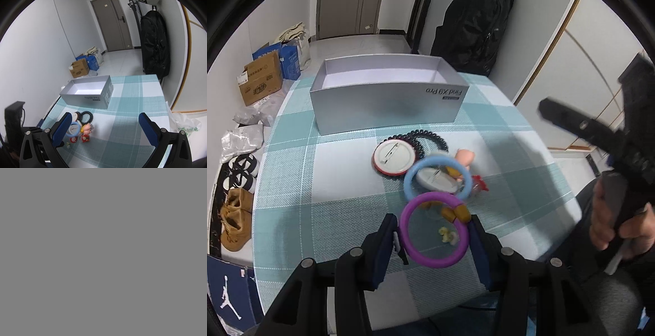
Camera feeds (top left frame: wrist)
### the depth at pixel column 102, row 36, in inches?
Roughly 82.0 in.

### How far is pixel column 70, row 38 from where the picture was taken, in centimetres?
Roughly 113.1 cm.

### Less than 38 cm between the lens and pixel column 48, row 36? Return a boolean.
False

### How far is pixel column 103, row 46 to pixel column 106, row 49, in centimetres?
Roughly 13.0 cm.

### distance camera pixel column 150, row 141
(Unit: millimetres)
Roughly 62 mm.

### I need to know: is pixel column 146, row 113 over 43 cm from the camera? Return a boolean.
False

